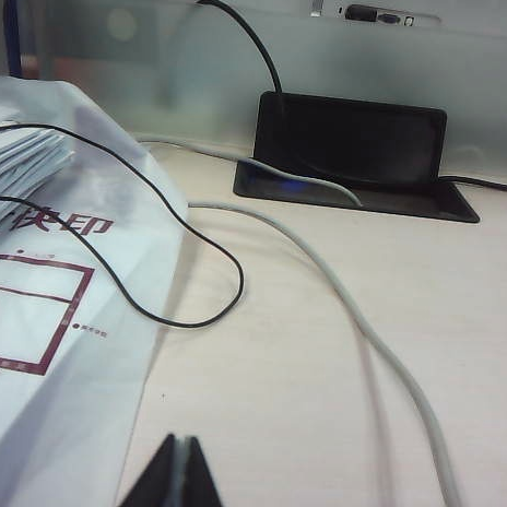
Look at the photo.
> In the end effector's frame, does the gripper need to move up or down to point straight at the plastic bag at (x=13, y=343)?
Down.
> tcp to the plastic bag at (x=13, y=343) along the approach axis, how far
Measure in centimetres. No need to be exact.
16 centimeters.
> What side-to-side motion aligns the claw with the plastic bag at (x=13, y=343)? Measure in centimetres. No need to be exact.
Left by 12 centimeters.
